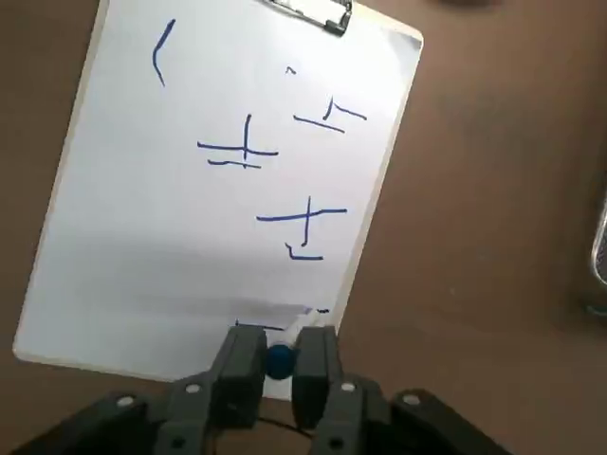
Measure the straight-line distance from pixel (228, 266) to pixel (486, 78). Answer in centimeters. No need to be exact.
Roughly 26cm.

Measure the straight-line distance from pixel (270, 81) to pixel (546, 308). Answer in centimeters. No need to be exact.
Roughly 32cm.

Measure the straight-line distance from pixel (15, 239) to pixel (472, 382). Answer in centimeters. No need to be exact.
Roughly 38cm.

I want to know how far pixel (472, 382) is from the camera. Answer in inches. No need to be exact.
Roughly 13in.

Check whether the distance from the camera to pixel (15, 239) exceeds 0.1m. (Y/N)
Y.

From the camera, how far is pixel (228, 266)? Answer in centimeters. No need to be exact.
Roughly 27cm.

